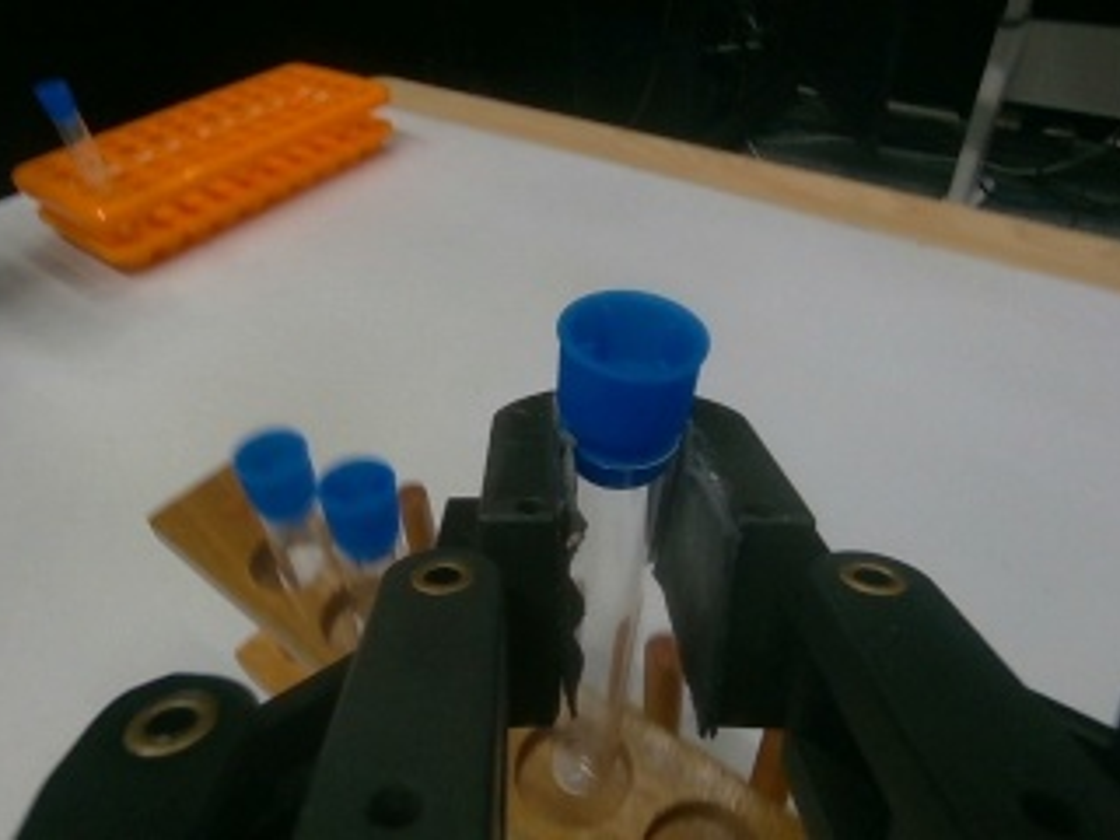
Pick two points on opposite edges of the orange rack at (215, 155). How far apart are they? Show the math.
Physical size ~ 24.9 cm
Edge pixels: (50, 227), (388, 99)
Size in pixels = sqrt((388 - 50)**2 + (227 - 99)**2) = 361 px
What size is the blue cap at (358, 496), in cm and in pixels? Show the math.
Physical size ~ 2.2 cm
Edge pixels: (354, 459), (366, 563)
Size in pixels = sqrt((366 - 354)**2 + (563 - 459)**2) = 105 px
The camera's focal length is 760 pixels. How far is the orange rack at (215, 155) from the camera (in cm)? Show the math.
Distance = focal length * physical size / size in pixels = 760 * 24.9 / 361 = 52.4 cm
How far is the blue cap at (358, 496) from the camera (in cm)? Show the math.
Distance = focal length * physical size / size in pixels = 760 * 2.2 / 105 = 15.9 cm
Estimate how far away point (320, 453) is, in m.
0.350
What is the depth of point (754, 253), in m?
0.446
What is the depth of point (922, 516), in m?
0.296
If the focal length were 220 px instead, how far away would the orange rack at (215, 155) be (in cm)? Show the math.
Distance = focal length * physical size / size in pixels = 220 * 24.9 / 361 = 15.2 cm
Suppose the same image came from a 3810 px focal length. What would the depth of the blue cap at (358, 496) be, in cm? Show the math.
Distance = focal length * physical size / size in pixels = 3810 * 2.2 / 105 = 79.8 cm
